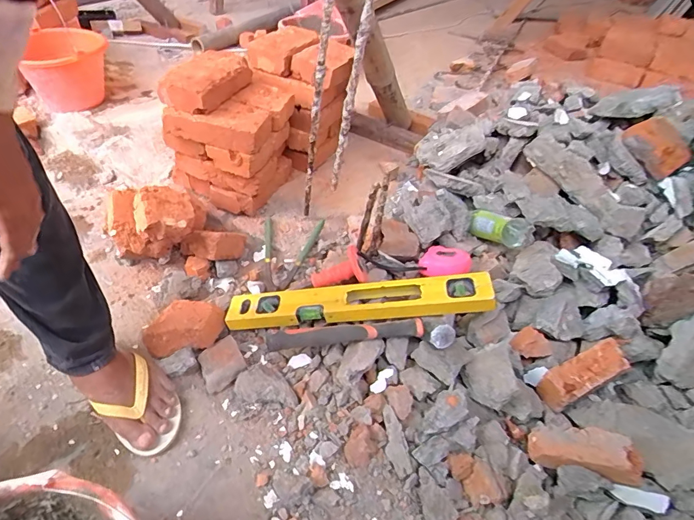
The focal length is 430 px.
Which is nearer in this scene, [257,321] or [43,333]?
[43,333]

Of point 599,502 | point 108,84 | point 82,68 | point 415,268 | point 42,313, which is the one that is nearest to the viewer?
point 42,313

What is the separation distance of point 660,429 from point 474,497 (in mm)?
290

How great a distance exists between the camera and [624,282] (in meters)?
0.74

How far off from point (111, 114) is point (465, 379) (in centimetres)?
124.1

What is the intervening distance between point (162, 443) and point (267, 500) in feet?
0.58

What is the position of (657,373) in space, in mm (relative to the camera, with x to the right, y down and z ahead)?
(497, 184, 736)

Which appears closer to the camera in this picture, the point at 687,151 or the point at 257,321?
the point at 257,321

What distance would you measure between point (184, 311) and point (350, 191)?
20.38 inches

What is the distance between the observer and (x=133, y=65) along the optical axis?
163.9 cm

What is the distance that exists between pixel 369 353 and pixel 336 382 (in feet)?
0.23

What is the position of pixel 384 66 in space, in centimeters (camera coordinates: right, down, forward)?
(9.2, -48.7, 108.7)

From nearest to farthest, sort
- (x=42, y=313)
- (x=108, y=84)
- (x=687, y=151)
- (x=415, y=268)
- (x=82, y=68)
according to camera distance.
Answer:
(x=42, y=313) → (x=415, y=268) → (x=687, y=151) → (x=82, y=68) → (x=108, y=84)

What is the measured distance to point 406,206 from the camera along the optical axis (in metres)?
1.03

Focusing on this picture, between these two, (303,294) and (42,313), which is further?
(303,294)

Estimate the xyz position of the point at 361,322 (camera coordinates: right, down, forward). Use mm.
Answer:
(22, 104, 719)

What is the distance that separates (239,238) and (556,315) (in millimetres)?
626

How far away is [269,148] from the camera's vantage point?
92.7cm

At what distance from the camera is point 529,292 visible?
0.80 metres

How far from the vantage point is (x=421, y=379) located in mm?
686

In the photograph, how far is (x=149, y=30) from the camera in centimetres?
192.1

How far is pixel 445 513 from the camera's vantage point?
0.57 metres

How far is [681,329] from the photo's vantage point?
739 millimetres
